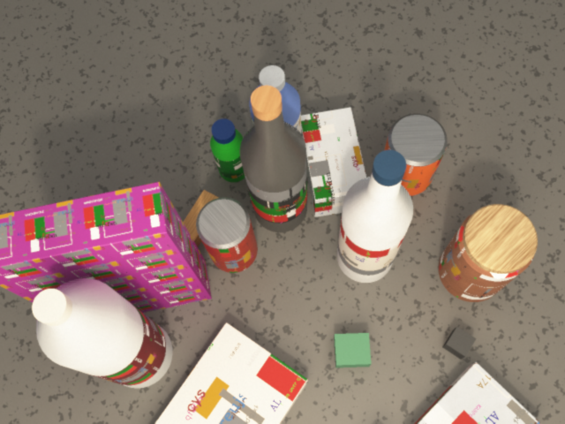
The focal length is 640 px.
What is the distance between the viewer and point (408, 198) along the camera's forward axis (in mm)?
686

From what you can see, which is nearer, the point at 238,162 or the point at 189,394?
the point at 189,394

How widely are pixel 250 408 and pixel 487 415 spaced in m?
0.282

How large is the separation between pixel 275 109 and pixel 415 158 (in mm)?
252

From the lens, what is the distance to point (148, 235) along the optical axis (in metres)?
0.594

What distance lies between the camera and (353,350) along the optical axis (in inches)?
31.65

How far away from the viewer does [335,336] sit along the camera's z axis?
81.1 centimetres

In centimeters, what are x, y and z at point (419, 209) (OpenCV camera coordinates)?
(19.0, -0.3, 89.5)

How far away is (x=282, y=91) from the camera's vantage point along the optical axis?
765 mm

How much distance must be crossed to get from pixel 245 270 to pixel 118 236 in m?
0.304

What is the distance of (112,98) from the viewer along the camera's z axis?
978 mm

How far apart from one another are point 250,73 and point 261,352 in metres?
0.427

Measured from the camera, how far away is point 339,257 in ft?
2.765

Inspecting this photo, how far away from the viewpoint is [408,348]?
83.1 cm

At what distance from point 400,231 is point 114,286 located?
0.324 m

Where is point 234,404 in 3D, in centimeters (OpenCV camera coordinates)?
(-5.9, 23.6, 78.6)

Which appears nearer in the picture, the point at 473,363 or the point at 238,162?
the point at 473,363

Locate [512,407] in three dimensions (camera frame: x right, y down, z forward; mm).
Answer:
(272, 231, 766)

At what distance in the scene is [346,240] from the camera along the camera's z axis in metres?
0.745

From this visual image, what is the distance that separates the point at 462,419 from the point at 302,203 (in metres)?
0.324
